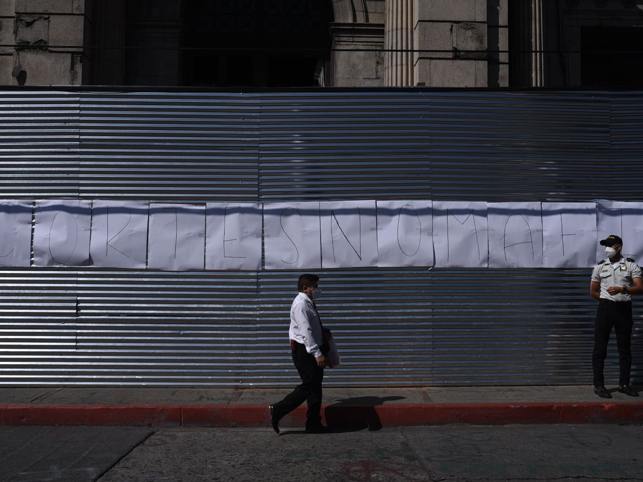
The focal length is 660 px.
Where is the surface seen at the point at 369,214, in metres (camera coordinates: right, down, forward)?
(0.61, -0.34, 8.50)

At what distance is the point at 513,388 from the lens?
816cm

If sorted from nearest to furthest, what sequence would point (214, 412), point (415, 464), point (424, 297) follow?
point (415, 464)
point (214, 412)
point (424, 297)

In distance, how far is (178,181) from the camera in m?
8.50

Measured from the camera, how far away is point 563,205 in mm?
8631

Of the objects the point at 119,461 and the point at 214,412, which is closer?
the point at 119,461

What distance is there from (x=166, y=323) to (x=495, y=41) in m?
7.90

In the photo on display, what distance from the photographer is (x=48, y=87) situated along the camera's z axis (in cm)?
846

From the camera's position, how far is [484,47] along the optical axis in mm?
11872

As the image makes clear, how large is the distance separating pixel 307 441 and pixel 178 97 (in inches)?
186

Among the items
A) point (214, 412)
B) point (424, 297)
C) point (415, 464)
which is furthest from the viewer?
point (424, 297)

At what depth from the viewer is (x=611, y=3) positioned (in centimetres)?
1380

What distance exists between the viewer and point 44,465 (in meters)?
5.41

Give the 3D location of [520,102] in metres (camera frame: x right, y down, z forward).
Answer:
(2.63, -1.83, 8.72)

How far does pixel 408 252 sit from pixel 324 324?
55.8 inches

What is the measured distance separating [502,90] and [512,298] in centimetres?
274

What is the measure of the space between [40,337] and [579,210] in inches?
279

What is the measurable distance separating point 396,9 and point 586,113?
16.9 ft

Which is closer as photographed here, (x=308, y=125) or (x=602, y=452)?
(x=602, y=452)

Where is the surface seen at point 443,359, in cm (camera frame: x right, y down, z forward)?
(155, 149, 833)

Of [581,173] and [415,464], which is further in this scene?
[581,173]

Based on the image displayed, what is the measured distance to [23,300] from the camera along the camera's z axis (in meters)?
8.32

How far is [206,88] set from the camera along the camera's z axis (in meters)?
8.56
